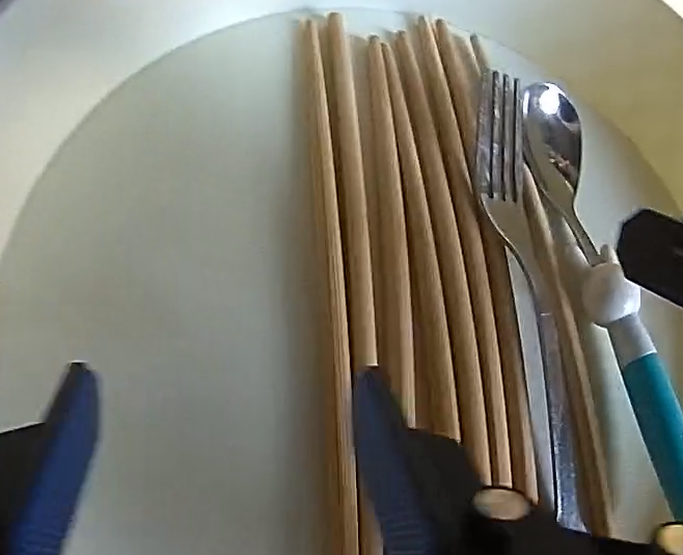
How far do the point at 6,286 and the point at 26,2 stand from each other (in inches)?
3.02

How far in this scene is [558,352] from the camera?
198 millimetres

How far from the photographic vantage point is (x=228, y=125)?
0.641 ft

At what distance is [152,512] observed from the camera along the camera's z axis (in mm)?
149

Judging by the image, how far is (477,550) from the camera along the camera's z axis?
0.260ft

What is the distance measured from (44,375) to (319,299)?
79 millimetres

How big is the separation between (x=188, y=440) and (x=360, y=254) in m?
0.072

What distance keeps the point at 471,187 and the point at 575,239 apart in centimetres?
4.1

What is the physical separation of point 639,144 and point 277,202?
0.160 metres

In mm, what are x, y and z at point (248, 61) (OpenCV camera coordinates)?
(-30, -73, 206)

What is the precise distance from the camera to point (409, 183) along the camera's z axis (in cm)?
20.0

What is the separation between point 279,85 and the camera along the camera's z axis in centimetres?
20.6

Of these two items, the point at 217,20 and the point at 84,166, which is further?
the point at 217,20

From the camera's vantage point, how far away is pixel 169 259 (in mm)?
174

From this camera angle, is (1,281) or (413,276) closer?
(1,281)

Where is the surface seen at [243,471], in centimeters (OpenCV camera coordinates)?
(-2.4, 5.1, 16.0)

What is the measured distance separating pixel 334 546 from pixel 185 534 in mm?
39

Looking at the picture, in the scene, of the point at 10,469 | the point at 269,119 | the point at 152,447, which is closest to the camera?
the point at 10,469

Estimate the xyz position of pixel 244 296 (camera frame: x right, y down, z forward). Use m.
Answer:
(-0.027, 0.005, 0.177)

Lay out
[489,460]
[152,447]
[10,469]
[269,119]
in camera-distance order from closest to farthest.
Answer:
[10,469]
[152,447]
[489,460]
[269,119]

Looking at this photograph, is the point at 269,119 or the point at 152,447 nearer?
the point at 152,447

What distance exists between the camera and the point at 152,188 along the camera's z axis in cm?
18.0

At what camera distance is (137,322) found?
0.165 meters
